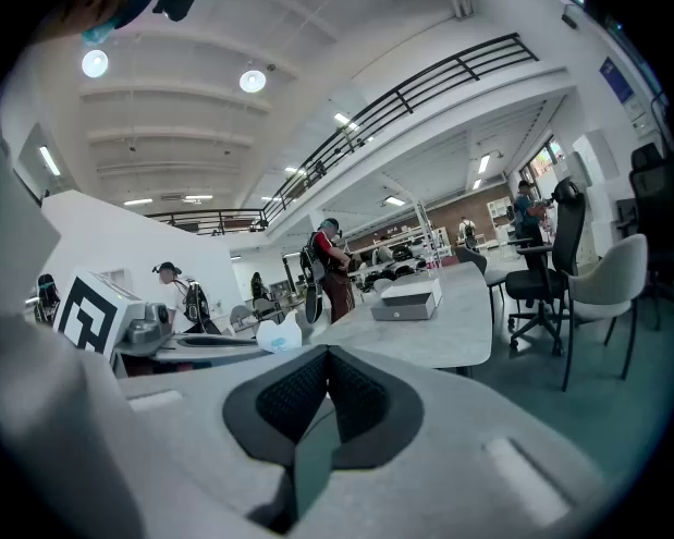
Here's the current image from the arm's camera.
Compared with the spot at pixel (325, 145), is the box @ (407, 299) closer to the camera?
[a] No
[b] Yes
b
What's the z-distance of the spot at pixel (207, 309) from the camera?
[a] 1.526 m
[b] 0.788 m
a
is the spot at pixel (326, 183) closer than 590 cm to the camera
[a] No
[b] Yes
b
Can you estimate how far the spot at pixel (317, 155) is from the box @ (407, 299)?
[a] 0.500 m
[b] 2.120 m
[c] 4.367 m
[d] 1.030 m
c
